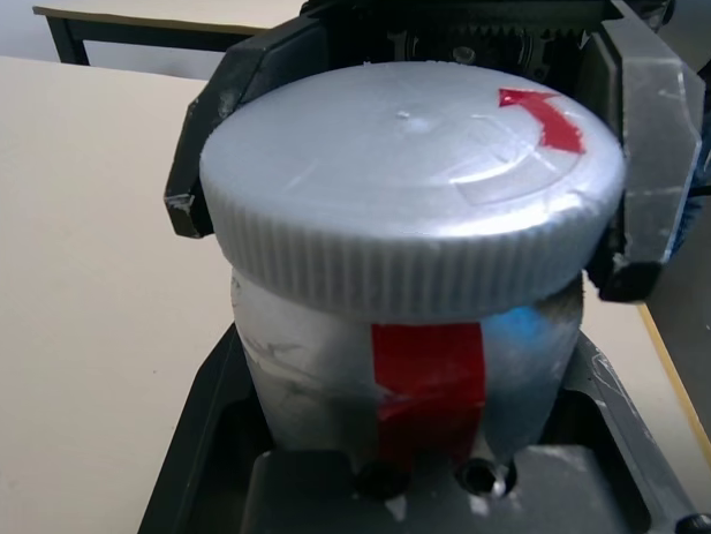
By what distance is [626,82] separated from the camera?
0.262ft

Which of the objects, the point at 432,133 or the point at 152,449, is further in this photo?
the point at 152,449

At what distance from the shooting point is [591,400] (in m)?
0.074

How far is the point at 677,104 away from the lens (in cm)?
7.7

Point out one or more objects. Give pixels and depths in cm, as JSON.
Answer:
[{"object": "silver-grey bottle", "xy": [425, 360], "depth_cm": 6.0}]

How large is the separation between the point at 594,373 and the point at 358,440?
0.140ft

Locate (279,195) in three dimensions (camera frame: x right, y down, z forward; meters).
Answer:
(-0.009, -0.009, 0.057)

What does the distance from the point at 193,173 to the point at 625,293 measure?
0.073m

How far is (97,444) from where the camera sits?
0.193 m

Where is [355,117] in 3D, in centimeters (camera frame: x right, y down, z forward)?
(0.0, -2.4, 7.3)

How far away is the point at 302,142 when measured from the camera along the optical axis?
6.7 cm

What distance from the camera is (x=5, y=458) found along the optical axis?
18.5 centimetres

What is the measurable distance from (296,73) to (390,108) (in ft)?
0.152

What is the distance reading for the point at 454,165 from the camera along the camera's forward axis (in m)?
0.060

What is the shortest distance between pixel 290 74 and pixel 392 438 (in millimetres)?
85

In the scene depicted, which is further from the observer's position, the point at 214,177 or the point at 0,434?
the point at 0,434

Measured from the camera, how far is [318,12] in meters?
0.123

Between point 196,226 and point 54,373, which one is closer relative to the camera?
point 196,226
